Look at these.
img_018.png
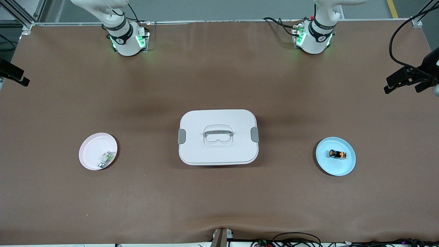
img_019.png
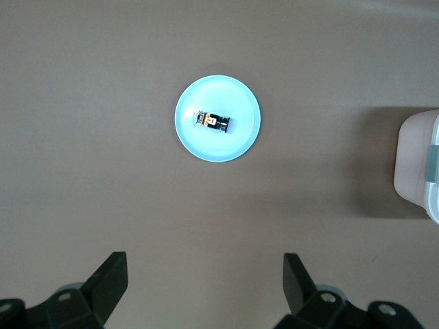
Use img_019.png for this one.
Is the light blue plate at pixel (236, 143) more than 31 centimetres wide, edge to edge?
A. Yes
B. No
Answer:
B
